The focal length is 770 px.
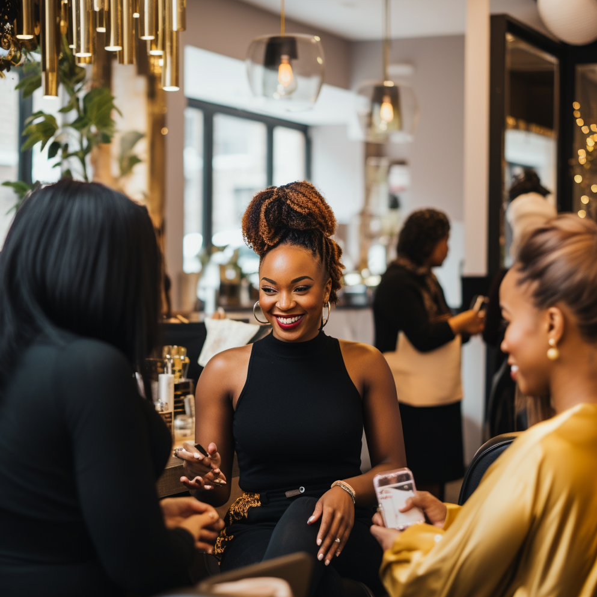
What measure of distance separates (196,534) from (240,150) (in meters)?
6.43

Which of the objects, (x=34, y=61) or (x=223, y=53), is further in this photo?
(x=223, y=53)

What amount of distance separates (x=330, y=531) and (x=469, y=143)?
3529 mm

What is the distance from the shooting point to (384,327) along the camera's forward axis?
356cm

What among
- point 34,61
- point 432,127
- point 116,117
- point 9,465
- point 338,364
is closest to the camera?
point 9,465

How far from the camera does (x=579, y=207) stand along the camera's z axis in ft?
17.6

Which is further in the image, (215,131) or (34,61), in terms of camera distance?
(215,131)

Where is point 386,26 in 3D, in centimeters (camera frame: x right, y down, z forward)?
(58, -179, 506)

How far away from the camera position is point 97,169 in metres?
4.13

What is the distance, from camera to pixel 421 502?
1309mm

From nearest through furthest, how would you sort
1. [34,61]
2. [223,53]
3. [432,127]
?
[34,61] → [223,53] → [432,127]

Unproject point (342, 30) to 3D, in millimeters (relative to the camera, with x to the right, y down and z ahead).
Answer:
(384, -2314, 6613)

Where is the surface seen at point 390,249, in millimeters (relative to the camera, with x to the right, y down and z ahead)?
(863, -462, 7191)

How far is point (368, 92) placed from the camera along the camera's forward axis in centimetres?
488

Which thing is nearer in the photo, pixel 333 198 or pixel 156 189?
pixel 156 189

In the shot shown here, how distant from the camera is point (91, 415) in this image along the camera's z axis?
95 centimetres

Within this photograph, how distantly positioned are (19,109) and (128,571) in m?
4.11

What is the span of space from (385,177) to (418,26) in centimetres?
146

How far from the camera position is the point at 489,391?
4544mm

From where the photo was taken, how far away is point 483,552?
1.06 metres

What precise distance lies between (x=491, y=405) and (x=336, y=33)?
4.04 m

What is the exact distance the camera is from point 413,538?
3.94 ft

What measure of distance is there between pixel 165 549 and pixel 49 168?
3.63 m
